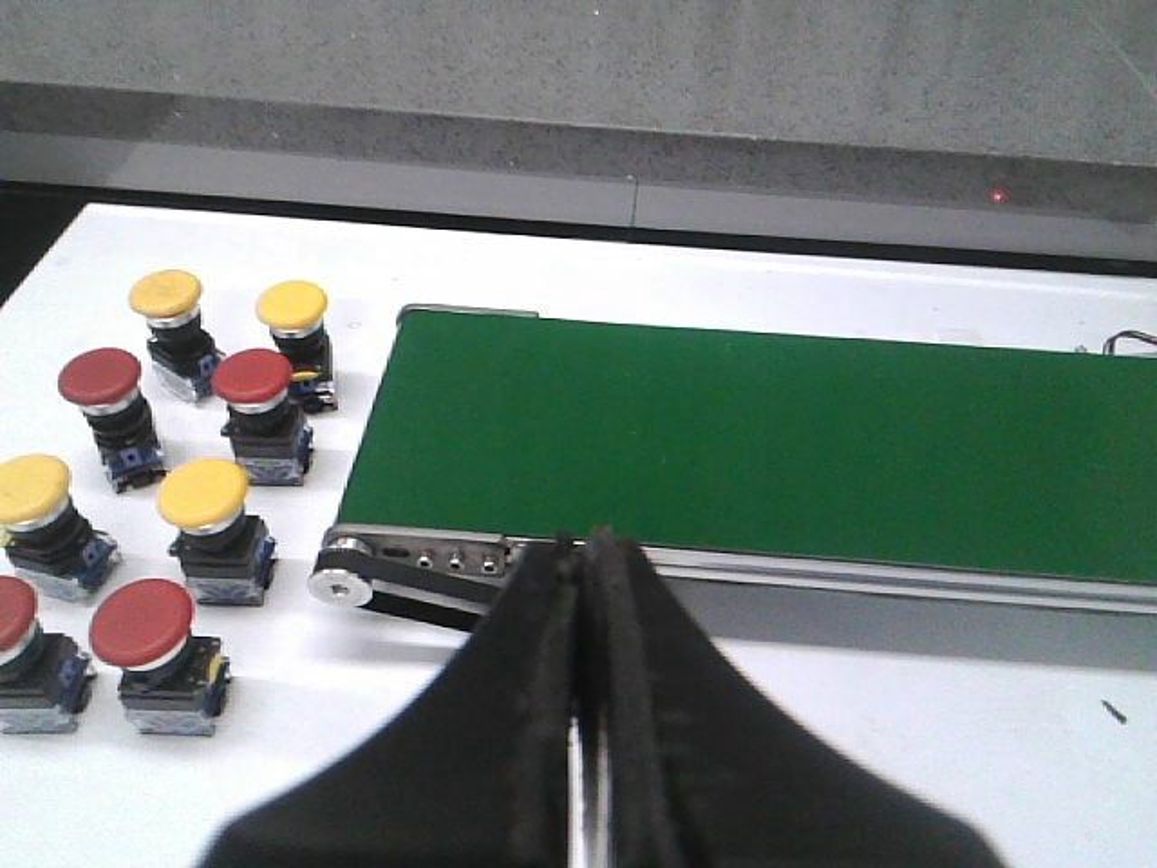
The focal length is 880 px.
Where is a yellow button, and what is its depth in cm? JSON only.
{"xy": [203, 492], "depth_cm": 39.5}
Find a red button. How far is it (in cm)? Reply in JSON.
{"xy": [141, 622], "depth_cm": 34.9}
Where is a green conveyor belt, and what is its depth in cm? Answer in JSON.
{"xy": [519, 425], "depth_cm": 44.0}
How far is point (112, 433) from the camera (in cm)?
45.8
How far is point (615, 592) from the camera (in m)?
0.097
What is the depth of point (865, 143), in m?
0.603
